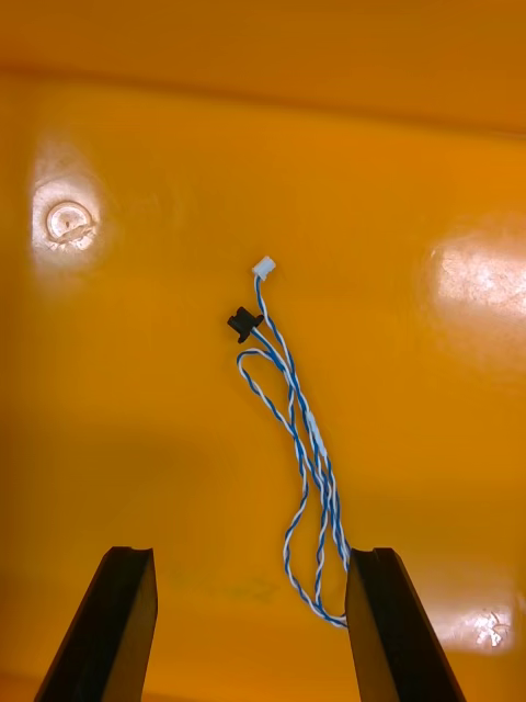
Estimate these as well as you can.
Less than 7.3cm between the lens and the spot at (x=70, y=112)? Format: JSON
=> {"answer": false}
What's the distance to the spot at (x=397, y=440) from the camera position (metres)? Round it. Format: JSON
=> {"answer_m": 0.18}
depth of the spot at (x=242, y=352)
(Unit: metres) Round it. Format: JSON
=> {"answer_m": 0.18}
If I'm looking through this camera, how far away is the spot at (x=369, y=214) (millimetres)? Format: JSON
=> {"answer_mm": 170}
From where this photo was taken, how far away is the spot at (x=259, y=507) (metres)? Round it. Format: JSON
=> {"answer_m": 0.19}
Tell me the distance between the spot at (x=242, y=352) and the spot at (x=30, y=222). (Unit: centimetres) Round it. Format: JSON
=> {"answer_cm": 10}
